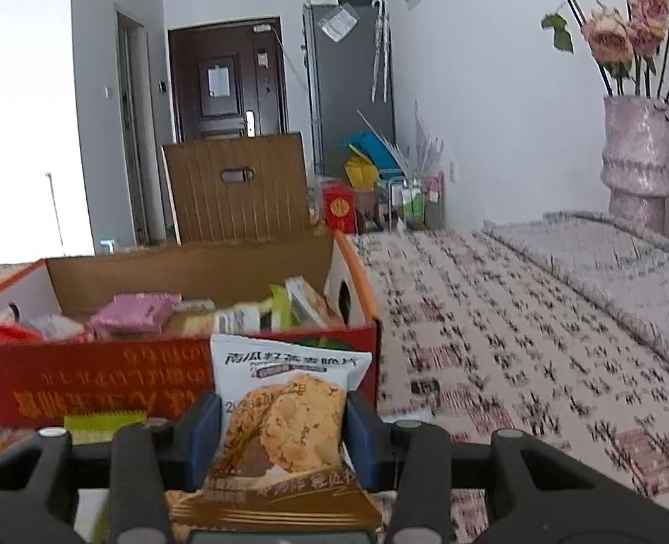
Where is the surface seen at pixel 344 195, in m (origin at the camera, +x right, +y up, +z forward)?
(0.047, 0.327, 2.008)

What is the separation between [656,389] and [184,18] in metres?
4.999

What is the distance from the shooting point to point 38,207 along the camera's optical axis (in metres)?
2.526

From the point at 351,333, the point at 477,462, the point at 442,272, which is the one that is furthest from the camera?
the point at 442,272

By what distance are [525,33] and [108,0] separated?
119.89 inches

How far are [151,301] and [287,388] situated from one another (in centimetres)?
33.0

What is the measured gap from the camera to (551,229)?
0.703 metres

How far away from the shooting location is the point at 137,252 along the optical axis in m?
0.451

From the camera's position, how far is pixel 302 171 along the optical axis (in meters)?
1.298

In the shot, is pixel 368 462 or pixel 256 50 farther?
pixel 256 50

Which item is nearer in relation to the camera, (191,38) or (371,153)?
(371,153)

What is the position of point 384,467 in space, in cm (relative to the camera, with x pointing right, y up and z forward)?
(1.1, -4.1, 9.2)

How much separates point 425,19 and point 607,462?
225.7cm

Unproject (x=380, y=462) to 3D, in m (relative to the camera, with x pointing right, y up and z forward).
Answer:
(0.010, -0.040, 0.092)

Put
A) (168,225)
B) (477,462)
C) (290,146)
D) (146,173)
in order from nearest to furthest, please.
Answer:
(477,462), (290,146), (146,173), (168,225)

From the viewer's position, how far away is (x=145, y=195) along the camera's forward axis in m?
3.728

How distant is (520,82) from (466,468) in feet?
4.521

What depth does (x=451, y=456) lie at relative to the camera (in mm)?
89

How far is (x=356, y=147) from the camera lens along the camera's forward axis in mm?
2800

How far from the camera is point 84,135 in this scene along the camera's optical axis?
2.547m

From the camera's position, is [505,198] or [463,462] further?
[505,198]

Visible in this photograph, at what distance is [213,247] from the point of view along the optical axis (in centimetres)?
45.4

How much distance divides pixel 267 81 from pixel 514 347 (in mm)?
4664
